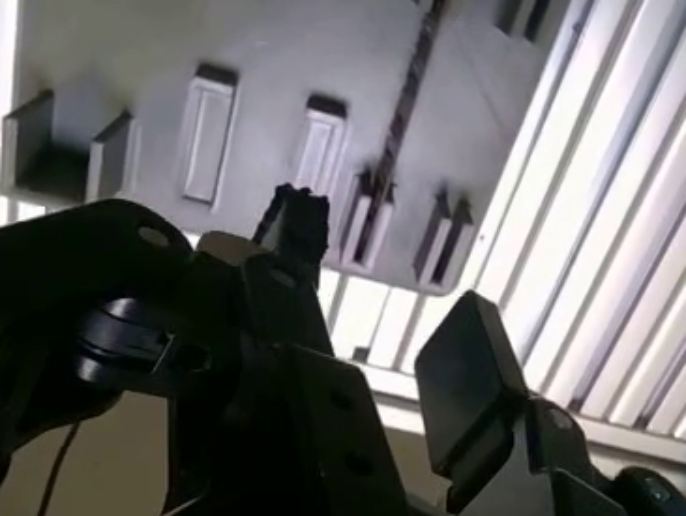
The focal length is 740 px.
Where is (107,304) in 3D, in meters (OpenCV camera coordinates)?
(-0.030, 0.006, 0.094)

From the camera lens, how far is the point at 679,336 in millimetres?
368

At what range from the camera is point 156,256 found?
10.3cm

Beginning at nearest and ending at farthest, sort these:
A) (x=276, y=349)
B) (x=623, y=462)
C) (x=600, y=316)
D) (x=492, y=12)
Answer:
(x=276, y=349)
(x=492, y=12)
(x=600, y=316)
(x=623, y=462)

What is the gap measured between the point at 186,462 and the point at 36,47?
10.29 inches

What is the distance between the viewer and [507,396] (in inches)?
4.69

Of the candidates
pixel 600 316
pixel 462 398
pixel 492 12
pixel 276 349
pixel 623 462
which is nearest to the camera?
pixel 276 349

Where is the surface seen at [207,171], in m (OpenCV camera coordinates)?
(-0.058, -0.036, 0.322)

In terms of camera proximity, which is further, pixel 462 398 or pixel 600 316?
pixel 600 316

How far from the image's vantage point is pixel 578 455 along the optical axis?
0.360ft

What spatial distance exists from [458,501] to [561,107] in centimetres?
23.8

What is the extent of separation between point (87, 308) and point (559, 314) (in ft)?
1.003

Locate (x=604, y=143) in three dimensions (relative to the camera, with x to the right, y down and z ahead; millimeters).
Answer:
(115, -50, 326)

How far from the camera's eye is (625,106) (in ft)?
1.045

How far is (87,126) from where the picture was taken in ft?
1.056

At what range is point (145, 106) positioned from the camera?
1.038 feet

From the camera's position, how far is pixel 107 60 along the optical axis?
1.015 ft

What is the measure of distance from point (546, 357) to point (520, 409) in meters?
0.269

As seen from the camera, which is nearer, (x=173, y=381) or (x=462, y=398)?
(x=173, y=381)

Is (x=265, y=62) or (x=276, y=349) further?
(x=265, y=62)

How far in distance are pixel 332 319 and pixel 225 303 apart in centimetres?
26.3

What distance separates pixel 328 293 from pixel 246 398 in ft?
0.871

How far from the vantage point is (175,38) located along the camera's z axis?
11.97 inches
